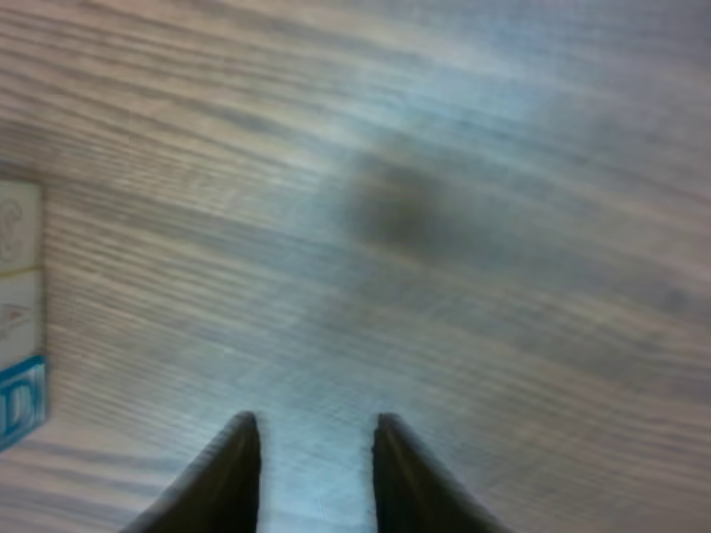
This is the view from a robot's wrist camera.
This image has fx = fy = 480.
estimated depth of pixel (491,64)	14.3 centimeters
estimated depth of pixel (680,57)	13.9 centimeters
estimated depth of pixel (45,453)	17.6 centimeters
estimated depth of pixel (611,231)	14.7 centimeters
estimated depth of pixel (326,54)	14.5 centimeters
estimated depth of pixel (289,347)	16.1 centimeters
